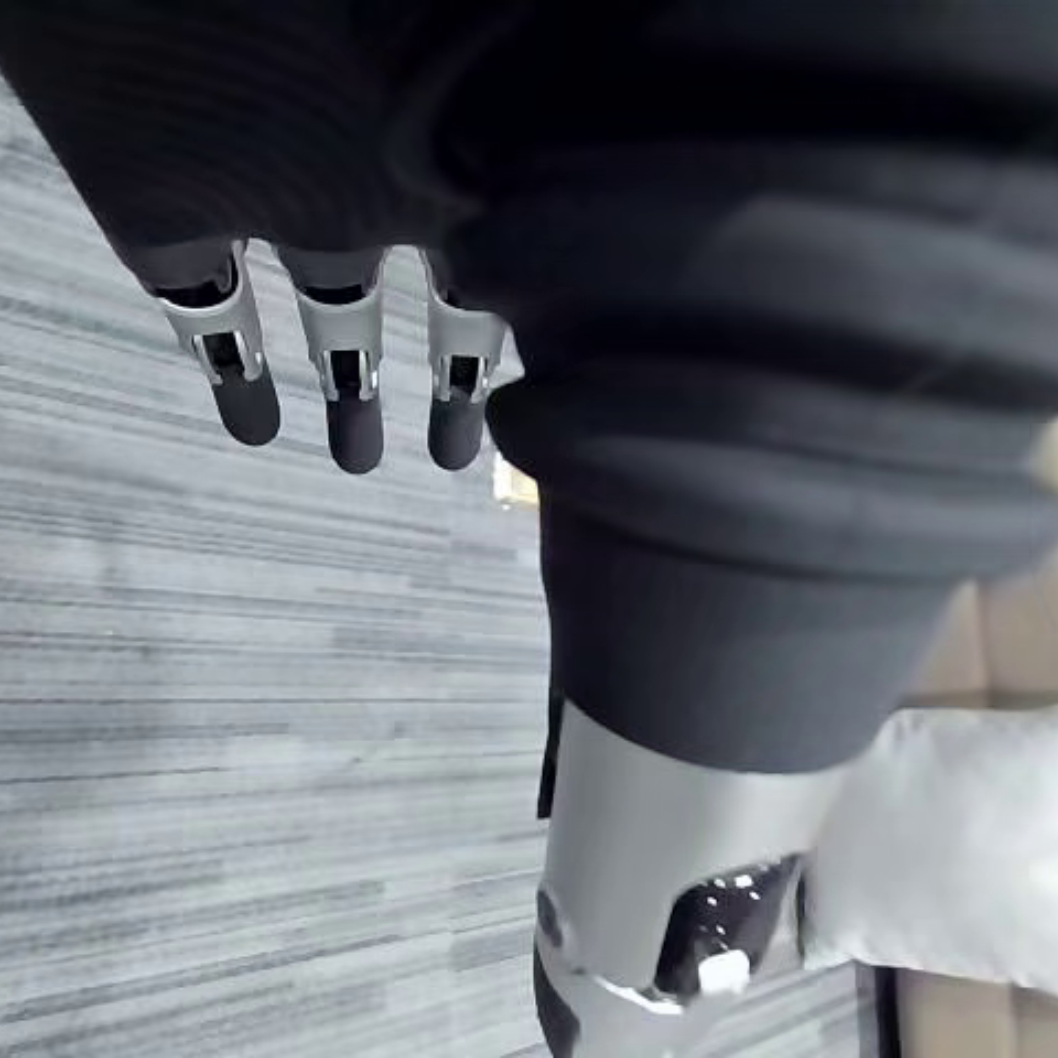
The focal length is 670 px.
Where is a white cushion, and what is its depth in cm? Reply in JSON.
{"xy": [995, 860], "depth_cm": 94.7}
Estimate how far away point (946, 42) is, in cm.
3.9
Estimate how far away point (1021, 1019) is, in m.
1.04
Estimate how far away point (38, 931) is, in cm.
52.5
